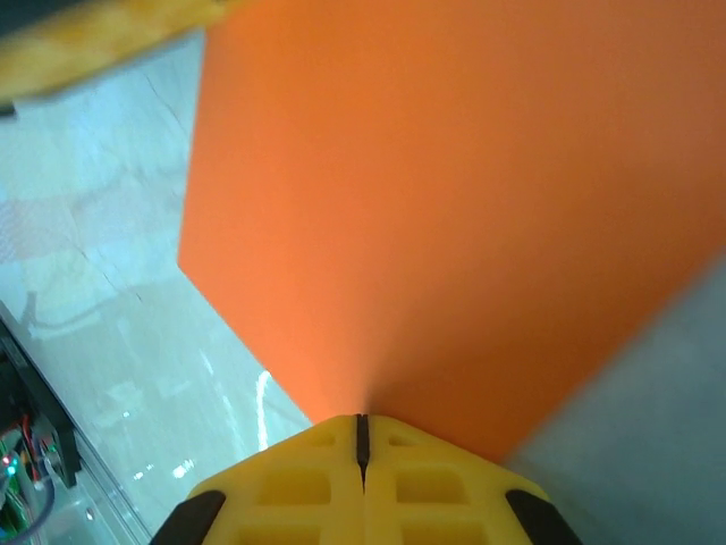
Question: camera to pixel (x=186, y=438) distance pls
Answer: around 167mm

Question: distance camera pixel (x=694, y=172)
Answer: around 47mm

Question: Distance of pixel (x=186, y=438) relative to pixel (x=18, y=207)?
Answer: around 173mm

